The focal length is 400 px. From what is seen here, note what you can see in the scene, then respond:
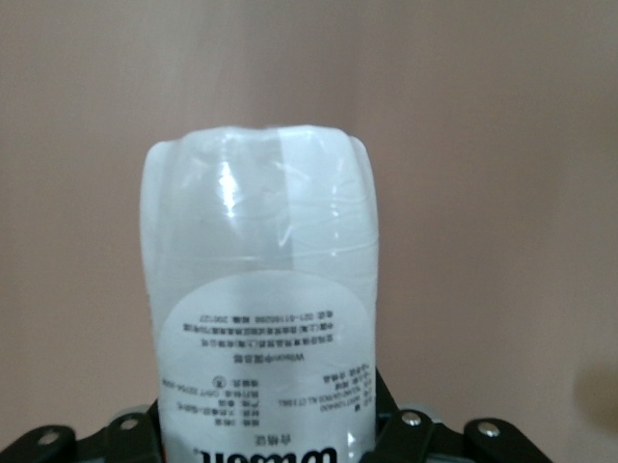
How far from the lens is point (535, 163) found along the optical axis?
0.321 m

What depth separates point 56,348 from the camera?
0.290m

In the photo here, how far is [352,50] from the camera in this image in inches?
11.23

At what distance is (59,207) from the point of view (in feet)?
0.898

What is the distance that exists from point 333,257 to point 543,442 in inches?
15.19

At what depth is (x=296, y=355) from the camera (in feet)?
0.330

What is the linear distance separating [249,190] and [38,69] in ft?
0.795

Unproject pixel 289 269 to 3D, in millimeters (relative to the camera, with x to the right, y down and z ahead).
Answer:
(-5, 10, 103)

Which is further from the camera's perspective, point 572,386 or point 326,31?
point 572,386

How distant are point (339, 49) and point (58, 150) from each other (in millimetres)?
205

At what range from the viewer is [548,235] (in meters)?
0.334

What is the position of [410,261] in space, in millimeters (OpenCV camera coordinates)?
(81, 24, 320)

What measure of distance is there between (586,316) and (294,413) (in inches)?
14.01

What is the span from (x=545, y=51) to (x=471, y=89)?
0.220 feet

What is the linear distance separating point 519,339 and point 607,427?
0.450ft

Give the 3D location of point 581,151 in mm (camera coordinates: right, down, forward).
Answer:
(221, -65, 326)

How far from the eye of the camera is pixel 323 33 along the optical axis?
28.0cm

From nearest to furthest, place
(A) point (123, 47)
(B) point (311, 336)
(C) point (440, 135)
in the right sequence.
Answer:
(B) point (311, 336)
(A) point (123, 47)
(C) point (440, 135)

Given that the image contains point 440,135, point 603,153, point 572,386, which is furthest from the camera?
point 572,386

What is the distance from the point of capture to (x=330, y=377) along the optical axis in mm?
104

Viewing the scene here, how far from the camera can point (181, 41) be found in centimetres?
26.8

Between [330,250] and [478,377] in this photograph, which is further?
[478,377]

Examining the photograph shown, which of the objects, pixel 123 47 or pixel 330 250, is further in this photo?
pixel 123 47
